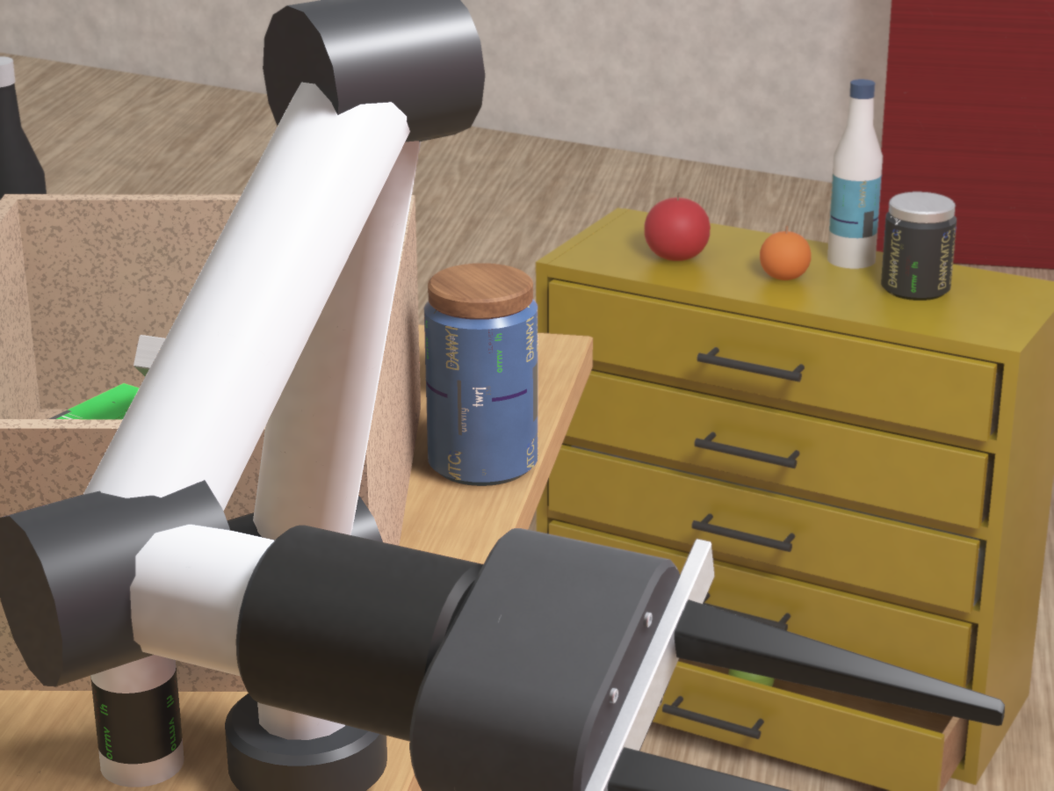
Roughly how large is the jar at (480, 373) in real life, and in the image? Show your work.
Real span ≈ 15.5 cm
Edges: (480, 263), (482, 485)
Span in the image = √((482 - 480)² + (485 - 263)²) = 222 px
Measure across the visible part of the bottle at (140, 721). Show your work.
Real span ≈ 4.5 cm
Edges: (95, 726), (180, 717)
Span in the image = √((180 - 95)² + (726 - 717)²) = 85 px
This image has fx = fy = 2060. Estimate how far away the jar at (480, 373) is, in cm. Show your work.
Distance from the camera = focal length × real span / span in the image = 2060 × 15.5 / 222 = 143.8 cm
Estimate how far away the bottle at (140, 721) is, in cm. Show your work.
Distance from the camera = focal length × real span / span in the image = 2060 × 4.5 / 85 = 109.1 cm
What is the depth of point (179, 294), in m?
1.52
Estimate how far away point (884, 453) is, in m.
2.45
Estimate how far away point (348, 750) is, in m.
1.09
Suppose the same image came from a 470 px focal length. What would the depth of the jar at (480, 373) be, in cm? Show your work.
Distance from the camera = focal length × real span / span in the image = 470 × 15.5 / 222 = 32.8 cm
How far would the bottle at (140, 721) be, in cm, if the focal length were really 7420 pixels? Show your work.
Distance from the camera = focal length × real span / span in the image = 7420 × 4.5 / 85 = 392.8 cm
